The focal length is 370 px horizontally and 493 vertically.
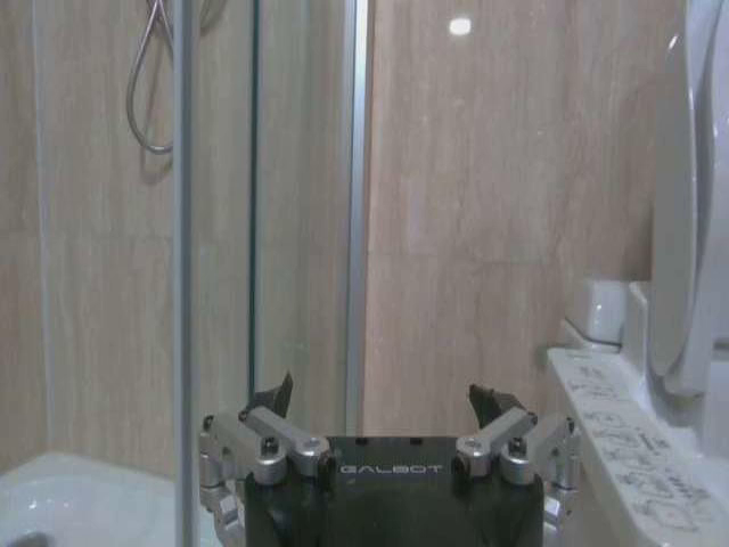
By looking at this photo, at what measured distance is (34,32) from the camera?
0.95 m

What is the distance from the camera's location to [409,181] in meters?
0.74

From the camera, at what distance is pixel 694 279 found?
1.126 ft

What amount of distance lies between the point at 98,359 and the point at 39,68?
578 millimetres

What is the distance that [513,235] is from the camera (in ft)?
2.28

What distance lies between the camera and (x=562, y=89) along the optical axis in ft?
2.23

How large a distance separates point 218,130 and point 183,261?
0.10 m

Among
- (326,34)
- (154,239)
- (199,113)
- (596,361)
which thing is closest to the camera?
(199,113)

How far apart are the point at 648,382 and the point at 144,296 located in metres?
0.97

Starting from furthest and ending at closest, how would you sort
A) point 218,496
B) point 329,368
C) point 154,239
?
point 154,239 > point 329,368 > point 218,496

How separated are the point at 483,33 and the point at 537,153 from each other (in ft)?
0.67

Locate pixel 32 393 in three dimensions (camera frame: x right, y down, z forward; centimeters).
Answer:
(-87.8, 22.6, 97.4)

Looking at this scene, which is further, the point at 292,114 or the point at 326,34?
the point at 326,34

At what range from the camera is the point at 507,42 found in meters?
0.70

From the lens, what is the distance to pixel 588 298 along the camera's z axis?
21.61 inches

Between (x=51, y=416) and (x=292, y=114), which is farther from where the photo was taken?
(x=51, y=416)

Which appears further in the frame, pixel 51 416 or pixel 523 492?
pixel 51 416

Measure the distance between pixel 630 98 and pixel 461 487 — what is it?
0.75 metres

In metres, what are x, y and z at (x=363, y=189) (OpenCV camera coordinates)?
(-0.008, -0.134, 0.754)

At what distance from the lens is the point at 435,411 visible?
72.1cm

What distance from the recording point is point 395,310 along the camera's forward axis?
2.444 ft

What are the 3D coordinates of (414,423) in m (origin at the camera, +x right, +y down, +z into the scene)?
(0.090, 0.213, 0.730)

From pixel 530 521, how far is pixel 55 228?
1.20 metres
